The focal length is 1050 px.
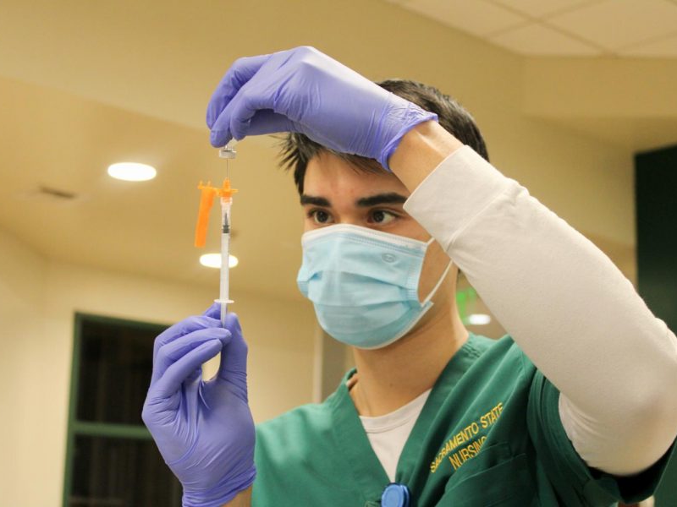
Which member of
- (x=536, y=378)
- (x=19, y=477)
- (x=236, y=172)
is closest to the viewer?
(x=536, y=378)

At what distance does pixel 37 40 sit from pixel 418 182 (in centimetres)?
234

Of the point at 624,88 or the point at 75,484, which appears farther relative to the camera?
the point at 75,484

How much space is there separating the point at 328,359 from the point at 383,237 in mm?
4740

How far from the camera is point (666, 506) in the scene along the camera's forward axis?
454cm

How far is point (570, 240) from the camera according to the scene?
3.12 ft

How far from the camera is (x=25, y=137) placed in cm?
356

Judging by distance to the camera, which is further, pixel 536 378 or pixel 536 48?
pixel 536 48

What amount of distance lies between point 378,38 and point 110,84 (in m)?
1.12

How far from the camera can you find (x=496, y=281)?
0.96 m

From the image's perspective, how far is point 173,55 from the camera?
3356 millimetres

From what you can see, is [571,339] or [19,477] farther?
[19,477]

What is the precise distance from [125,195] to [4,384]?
3.87 ft

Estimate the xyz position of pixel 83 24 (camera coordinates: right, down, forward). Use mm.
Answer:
(-769, -693, 3177)

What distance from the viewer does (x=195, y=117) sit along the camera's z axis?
338 centimetres

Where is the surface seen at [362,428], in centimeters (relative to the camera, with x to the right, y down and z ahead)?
(3, 25, 150)

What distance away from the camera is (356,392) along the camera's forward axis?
5.28 ft

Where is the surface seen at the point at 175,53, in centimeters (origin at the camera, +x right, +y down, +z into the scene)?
(-52, -64, 336)

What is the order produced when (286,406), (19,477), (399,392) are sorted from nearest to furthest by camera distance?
(399,392) < (19,477) < (286,406)

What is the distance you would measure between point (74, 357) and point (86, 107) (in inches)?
95.1

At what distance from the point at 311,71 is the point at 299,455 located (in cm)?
64

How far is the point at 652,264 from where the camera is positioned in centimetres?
481

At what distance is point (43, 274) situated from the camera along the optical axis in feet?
17.3
